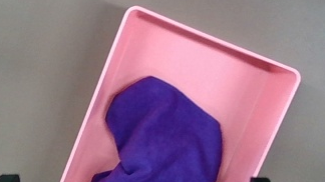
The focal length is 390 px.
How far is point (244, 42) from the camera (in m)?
0.595
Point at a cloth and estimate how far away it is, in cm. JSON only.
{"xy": [162, 154], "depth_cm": 57.3}
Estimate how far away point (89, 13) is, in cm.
59.1
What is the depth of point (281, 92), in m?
0.533
